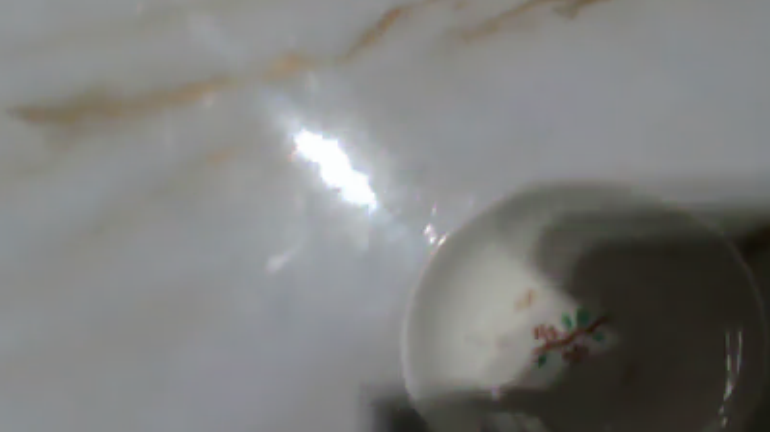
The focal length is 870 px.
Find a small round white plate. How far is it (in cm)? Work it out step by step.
Location: (587, 319)
Opposite edges: (408, 319), (763, 319)
Apparent size = 763 - 408 = 355 px
Physical size: about 10.7 cm
Distance = focal length * physical size / apparent size = 870 * 10.7 / 355 = 26.2 cm
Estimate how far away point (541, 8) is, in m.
0.264
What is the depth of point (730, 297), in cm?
26.4
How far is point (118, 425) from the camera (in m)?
0.280
